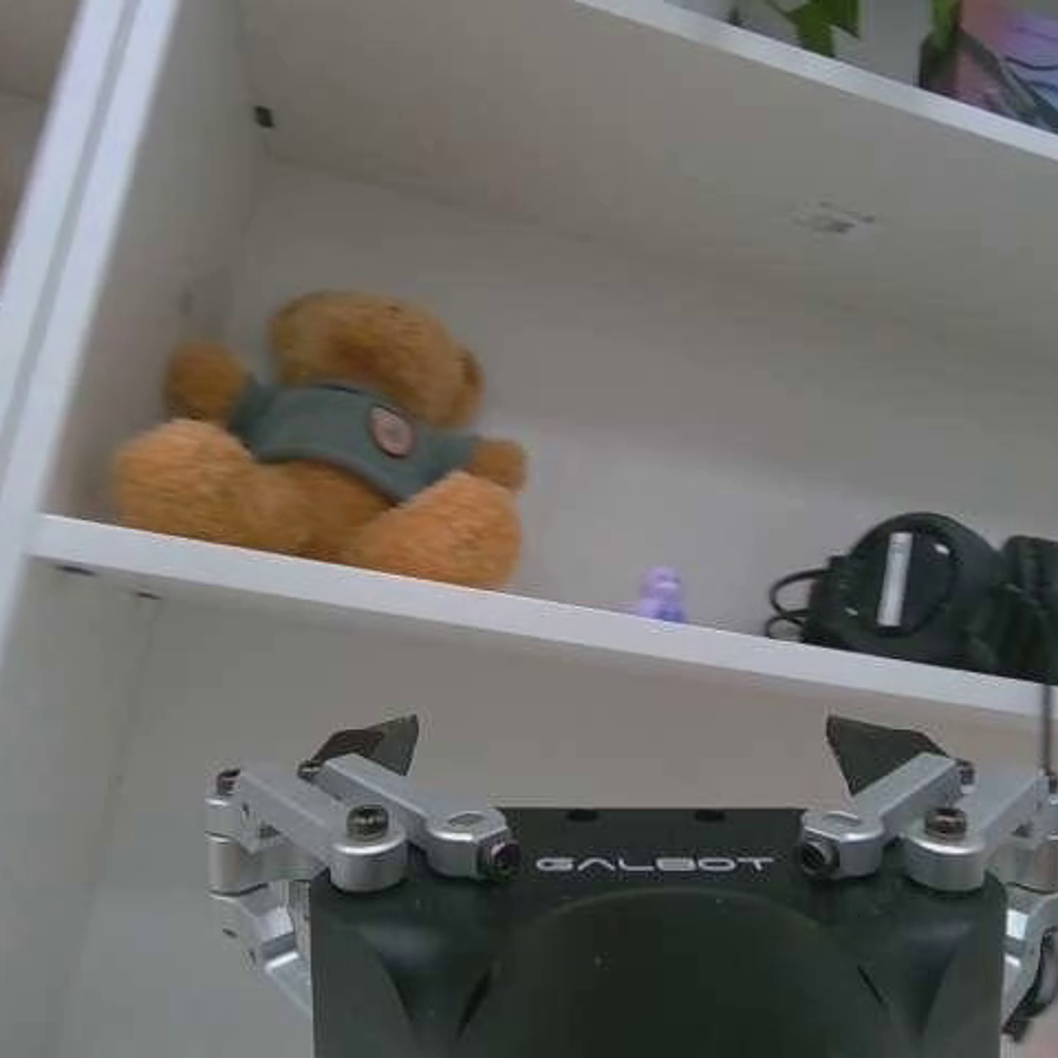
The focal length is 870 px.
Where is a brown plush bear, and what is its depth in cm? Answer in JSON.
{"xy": [351, 468], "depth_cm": 50.3}
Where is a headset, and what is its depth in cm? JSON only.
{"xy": [924, 594], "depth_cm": 50.3}
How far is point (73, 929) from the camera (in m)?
0.533
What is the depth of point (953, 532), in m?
0.510
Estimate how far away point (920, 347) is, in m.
0.770
